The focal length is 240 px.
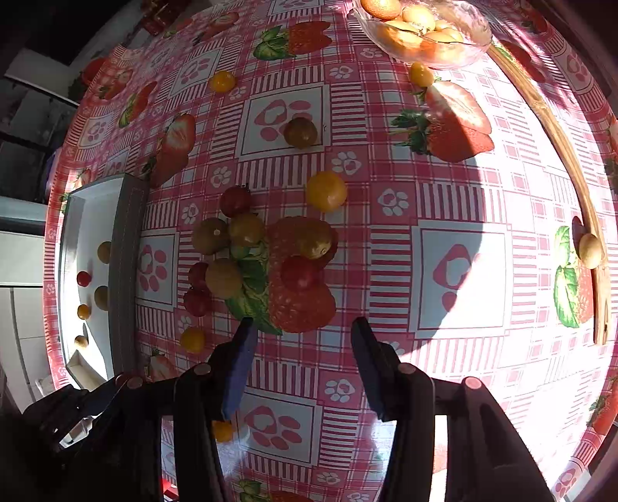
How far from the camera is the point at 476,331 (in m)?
0.116

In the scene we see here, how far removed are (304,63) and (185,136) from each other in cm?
13.2

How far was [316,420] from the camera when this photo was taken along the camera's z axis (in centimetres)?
14.1

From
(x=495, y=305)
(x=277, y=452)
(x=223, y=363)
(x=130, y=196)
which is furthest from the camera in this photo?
(x=130, y=196)

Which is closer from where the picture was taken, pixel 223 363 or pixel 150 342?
pixel 223 363

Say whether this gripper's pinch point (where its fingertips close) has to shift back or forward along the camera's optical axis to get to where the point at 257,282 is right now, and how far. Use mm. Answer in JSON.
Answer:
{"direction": "forward", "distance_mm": 28}

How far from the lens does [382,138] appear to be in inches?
5.43

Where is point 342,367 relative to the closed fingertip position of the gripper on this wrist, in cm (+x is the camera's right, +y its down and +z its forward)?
(2.4, 2.9, 0.9)

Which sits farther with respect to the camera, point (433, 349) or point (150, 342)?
point (150, 342)

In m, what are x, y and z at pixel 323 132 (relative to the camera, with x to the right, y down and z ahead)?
(0.015, -0.092, 0.150)

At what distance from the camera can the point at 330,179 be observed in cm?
12.8

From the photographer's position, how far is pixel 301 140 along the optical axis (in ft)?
0.461

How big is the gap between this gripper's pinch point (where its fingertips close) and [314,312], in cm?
1.8

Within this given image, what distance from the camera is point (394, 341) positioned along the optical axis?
0.131m

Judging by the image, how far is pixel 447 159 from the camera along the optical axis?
4.94 inches

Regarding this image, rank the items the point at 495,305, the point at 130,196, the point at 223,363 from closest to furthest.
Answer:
the point at 223,363 < the point at 495,305 < the point at 130,196

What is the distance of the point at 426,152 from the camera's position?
13.0cm

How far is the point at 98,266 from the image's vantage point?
0.216 metres

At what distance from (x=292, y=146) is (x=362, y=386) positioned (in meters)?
0.170

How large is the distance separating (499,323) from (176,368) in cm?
25.5

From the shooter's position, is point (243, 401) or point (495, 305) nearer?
point (495, 305)

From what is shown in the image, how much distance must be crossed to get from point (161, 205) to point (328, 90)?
0.176 meters

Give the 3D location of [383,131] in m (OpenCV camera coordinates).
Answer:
(0.055, -0.091, 0.138)

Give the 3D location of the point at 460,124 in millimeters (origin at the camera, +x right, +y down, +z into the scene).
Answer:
(114, -101, 122)

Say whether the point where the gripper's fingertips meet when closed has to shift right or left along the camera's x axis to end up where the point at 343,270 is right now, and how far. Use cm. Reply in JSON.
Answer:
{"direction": "right", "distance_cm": 2.3}

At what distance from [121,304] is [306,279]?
0.590ft
